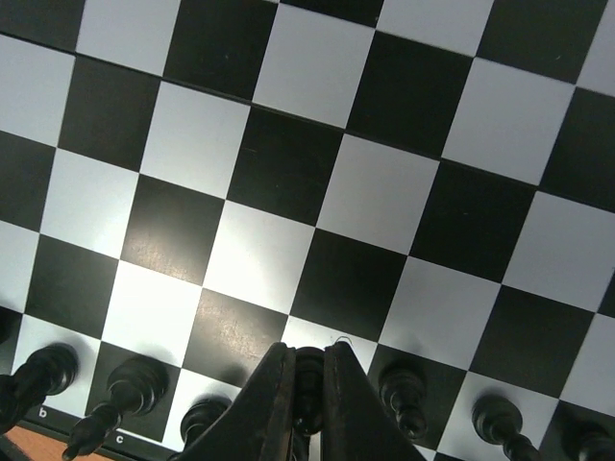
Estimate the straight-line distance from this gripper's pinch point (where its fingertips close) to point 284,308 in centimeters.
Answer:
3.5

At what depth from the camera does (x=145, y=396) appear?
0.419ft

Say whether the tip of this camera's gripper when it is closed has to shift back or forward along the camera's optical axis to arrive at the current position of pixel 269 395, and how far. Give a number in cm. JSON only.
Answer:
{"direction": "back", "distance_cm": 3.0}

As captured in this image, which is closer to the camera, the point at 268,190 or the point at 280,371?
the point at 280,371

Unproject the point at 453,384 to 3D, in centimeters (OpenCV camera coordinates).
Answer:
(4.9, 5.2, 12.7)

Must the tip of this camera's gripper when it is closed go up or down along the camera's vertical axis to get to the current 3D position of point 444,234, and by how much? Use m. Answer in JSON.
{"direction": "up", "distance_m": 0.032}

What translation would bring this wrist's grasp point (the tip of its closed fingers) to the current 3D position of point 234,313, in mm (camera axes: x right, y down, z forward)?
(-26, -5, 35)

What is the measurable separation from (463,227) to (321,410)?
0.07 m

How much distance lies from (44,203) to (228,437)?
0.396 ft

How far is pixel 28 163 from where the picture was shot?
0.13m

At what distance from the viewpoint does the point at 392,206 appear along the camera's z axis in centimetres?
12.1

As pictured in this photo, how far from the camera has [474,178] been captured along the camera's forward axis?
0.12 metres

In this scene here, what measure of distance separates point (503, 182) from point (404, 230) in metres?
0.03

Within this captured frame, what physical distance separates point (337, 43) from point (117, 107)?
0.250 feet

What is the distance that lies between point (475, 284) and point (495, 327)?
0.63 inches

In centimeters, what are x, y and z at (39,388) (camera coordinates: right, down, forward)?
(-9.1, 5.4, 12.6)

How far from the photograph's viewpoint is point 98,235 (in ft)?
0.43

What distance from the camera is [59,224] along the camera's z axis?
133mm

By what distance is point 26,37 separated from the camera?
12.7cm

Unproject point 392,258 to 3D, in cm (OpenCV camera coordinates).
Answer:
(2.8, 0.9, 12.3)

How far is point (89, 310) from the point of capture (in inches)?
5.35

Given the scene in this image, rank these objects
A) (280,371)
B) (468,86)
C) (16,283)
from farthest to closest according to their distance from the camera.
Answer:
(16,283) > (468,86) > (280,371)

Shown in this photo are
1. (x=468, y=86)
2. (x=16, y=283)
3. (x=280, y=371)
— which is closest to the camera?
(x=280, y=371)

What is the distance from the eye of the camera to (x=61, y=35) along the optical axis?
0.12 m

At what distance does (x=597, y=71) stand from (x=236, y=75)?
11.0cm

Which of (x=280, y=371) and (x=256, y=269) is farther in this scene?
(x=256, y=269)
